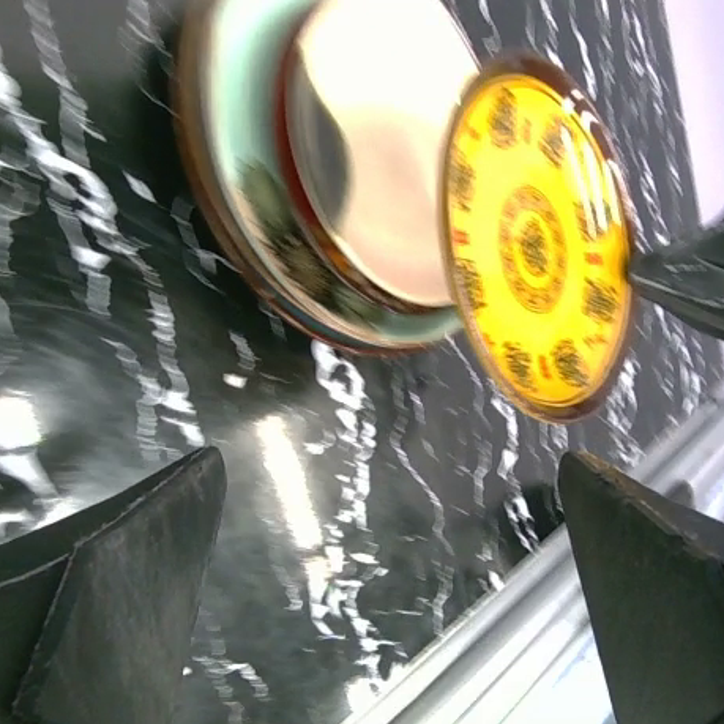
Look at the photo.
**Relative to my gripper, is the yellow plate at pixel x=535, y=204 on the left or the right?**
right

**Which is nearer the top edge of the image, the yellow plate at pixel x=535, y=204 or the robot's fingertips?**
the yellow plate at pixel x=535, y=204

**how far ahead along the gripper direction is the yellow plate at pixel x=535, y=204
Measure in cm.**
15.2 centimetres

